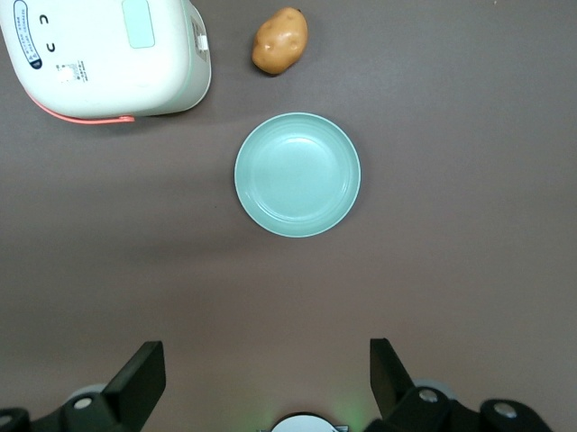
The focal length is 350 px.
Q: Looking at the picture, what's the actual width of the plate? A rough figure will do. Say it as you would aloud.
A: one hundred ninety-nine millimetres
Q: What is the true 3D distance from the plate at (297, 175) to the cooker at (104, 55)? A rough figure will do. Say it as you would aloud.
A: three hundred seven millimetres
